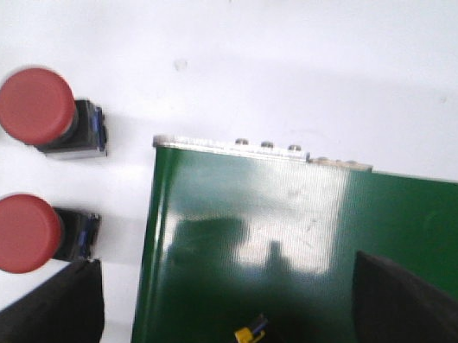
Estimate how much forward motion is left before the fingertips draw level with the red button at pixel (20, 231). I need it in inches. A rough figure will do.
4 inches ahead.
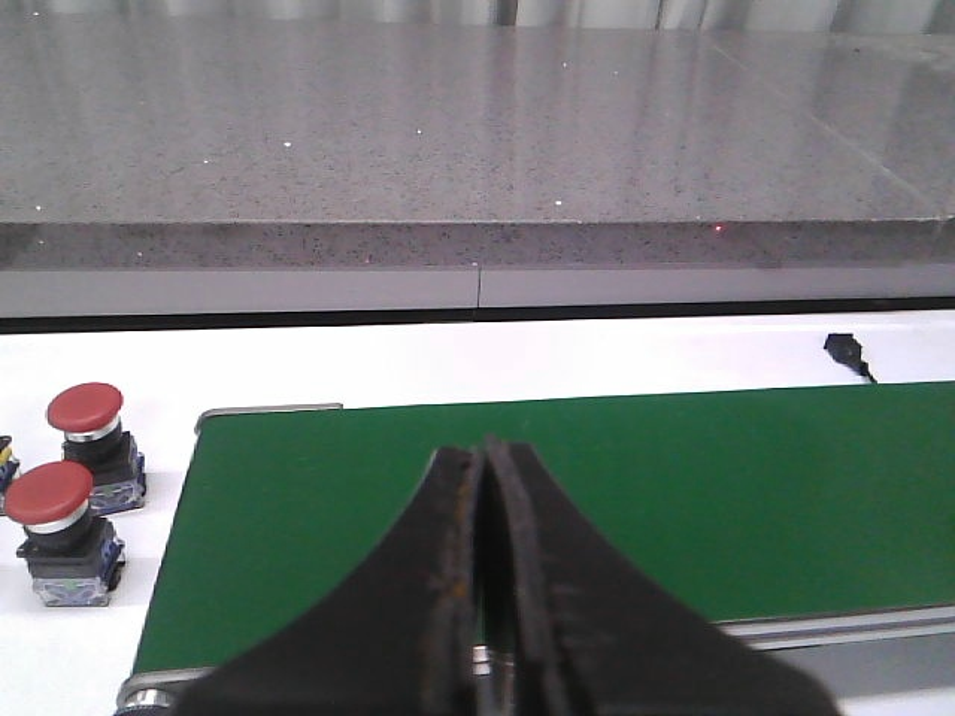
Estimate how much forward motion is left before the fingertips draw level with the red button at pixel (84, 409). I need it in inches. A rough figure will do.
11 inches ahead.
